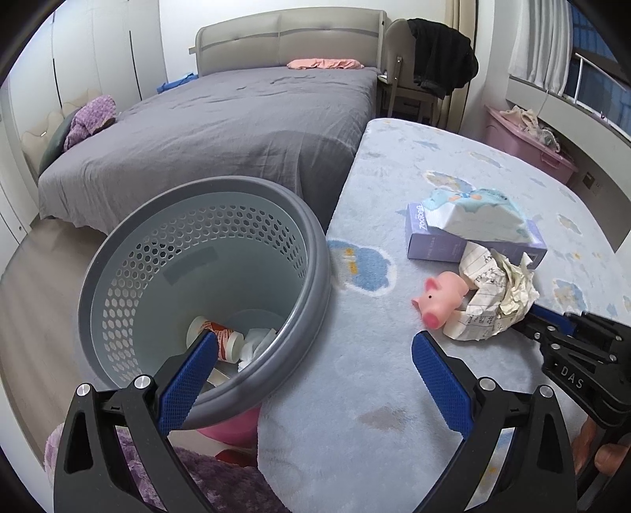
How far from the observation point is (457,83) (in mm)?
909

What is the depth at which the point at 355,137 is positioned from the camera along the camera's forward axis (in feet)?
1.316

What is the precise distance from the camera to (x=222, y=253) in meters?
0.336

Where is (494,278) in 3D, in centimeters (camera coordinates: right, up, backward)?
(13.5, -1.1, -14.7)

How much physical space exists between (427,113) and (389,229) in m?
1.903

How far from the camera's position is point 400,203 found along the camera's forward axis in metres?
0.263

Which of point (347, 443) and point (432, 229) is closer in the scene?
point (347, 443)

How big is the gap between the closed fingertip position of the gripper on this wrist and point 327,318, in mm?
42

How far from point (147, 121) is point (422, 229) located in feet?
2.810

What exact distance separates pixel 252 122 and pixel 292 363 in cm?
38.9

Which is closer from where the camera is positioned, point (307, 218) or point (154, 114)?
point (307, 218)

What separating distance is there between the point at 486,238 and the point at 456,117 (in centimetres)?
210.2

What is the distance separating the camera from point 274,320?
16.50 inches

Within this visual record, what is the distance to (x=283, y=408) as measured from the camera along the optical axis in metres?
0.130

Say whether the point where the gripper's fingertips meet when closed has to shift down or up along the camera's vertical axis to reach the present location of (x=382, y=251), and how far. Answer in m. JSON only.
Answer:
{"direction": "up", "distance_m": 0.047}

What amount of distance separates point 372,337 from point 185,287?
11.72 inches

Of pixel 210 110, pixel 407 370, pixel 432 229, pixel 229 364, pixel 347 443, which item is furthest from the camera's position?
pixel 210 110

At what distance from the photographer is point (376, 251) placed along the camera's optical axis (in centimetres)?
21.4

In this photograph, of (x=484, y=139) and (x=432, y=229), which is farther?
(x=484, y=139)

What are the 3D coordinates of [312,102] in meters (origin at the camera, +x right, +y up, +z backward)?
(-0.009, 0.348, -0.438)

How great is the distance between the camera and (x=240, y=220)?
0.296 metres

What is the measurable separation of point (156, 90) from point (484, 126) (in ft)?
10.726

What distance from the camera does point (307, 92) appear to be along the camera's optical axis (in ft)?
1.749

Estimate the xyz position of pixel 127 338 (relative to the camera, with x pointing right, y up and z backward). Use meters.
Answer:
(-0.223, -0.088, -0.212)

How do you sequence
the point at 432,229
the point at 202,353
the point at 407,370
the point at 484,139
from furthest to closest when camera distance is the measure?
1. the point at 484,139
2. the point at 432,229
3. the point at 407,370
4. the point at 202,353

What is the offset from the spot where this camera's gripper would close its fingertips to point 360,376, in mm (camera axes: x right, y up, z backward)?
(29, -38, -14)

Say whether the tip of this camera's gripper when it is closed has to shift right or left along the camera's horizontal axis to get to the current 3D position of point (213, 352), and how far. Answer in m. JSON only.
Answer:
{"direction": "left", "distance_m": 0.048}
